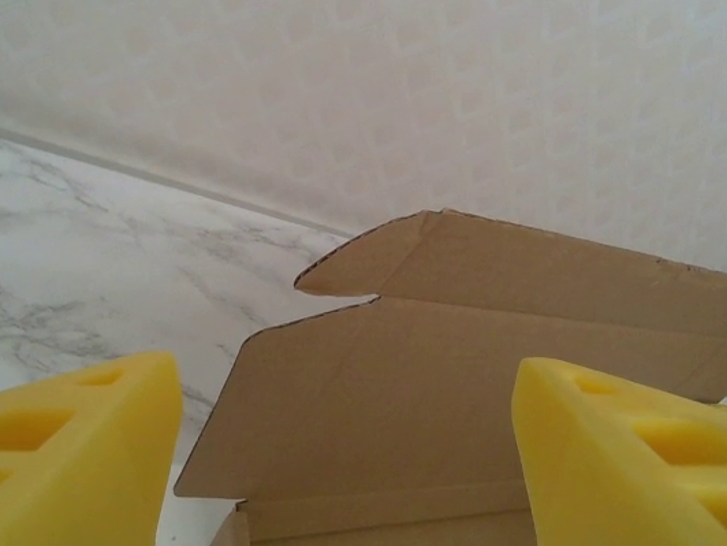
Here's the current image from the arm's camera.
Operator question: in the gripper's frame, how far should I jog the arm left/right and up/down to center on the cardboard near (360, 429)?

right: 5 millimeters / down: 152 millimeters

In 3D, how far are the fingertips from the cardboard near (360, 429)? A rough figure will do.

189 millimeters

